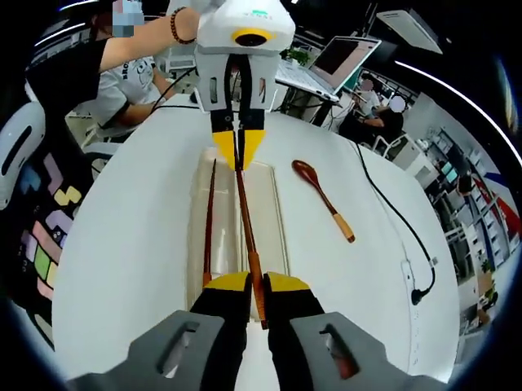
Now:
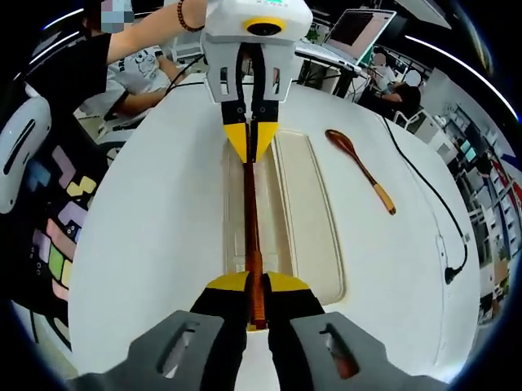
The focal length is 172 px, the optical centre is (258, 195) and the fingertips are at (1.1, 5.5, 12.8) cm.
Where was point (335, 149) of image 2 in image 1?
[299, 180]
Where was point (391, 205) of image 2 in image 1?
[349, 233]
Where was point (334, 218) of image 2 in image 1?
[287, 250]
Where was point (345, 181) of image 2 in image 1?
[304, 212]
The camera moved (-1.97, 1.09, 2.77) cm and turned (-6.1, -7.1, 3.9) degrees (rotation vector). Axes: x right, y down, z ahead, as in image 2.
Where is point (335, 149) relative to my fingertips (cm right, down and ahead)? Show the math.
In image 1: (299, 180)
Lens distortion: too large to triangulate
Depth: about 25.7 cm
Right of the camera: about 12.8 cm
Down from the camera: about -7.6 cm
From the fingertips = (right, down, depth) - fingertips = (12.8, -7.6, 25.7) - (1.1, 5.5, 12.8) = (11.7, -13.1, 12.9) cm
Between the fingers? no
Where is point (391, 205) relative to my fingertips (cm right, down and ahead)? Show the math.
In image 1: (349, 233)
Lens distortion: too large to triangulate
Depth: about 20.3 cm
Right of the camera: about 20.0 cm
Down from the camera: about 1.6 cm
From the fingertips = (right, down, depth) - fingertips = (20.0, 1.6, 20.3) - (1.1, 5.5, 12.8) = (18.9, -3.9, 7.5) cm
Between the fingers? no
